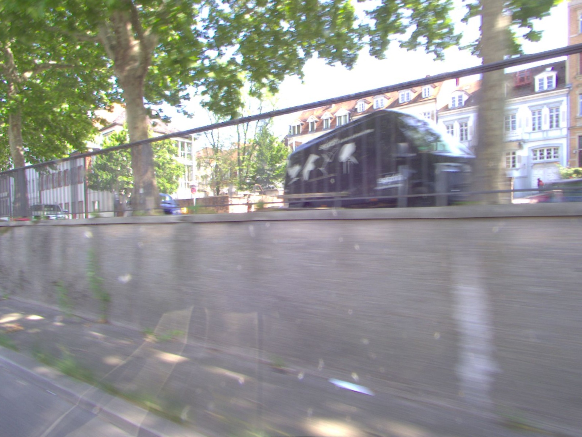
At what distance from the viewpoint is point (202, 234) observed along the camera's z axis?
13.5 feet

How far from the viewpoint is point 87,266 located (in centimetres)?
515

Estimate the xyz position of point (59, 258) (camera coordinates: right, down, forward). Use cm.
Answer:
(-376, 63, 596)

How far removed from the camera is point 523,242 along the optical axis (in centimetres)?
233

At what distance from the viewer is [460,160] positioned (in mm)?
6310

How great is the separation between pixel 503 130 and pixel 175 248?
5.18m

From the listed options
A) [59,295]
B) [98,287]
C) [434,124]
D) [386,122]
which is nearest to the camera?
[434,124]

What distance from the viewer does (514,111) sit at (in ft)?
7.99

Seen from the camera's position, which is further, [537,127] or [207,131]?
[207,131]

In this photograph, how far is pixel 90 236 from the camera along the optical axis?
5.44 meters

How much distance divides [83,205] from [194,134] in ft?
8.92

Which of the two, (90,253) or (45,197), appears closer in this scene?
(90,253)

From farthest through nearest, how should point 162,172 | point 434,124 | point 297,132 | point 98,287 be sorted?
1. point 98,287
2. point 162,172
3. point 297,132
4. point 434,124

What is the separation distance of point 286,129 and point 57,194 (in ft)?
16.2

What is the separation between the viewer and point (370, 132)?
3.04 m

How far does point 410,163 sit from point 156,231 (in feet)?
16.1

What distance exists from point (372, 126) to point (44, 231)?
5.99 metres

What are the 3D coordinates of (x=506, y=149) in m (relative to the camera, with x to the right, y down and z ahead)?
(3.44, -1.06, 5.58)

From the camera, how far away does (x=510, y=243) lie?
2.35 m

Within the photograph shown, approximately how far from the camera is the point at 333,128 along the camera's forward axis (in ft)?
10.9

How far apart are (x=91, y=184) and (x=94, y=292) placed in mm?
1610

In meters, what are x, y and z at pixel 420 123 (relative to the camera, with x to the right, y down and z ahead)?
(1.06, -0.75, 2.91)

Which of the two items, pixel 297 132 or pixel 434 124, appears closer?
pixel 434 124
